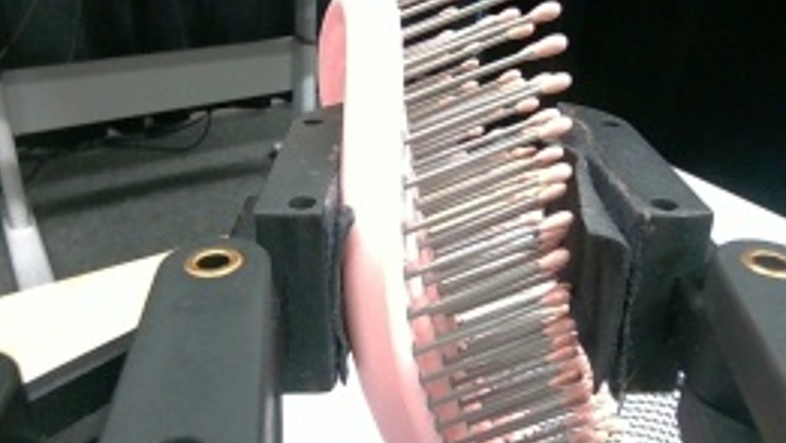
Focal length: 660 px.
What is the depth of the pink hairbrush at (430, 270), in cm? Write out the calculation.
Actual span ≈ 3.1 cm
Endpoints: (346, 288), (558, 245)
Apparent span = √((558 − 346)² + (288 − 245)²) = 216 px
Distance = focal length × actual span ÷ apparent span = 660 × 3.1 ÷ 216 = 9.5 cm
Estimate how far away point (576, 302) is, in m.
0.092
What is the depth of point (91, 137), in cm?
190.8
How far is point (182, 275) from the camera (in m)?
0.073
